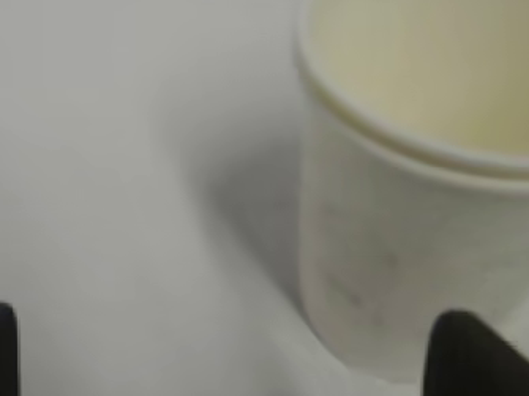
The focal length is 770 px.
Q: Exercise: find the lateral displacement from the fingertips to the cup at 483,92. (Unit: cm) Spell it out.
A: Six centimetres right.
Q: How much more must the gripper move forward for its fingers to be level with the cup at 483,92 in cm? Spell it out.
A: Seven centimetres.
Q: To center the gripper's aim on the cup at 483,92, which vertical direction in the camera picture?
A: Up.
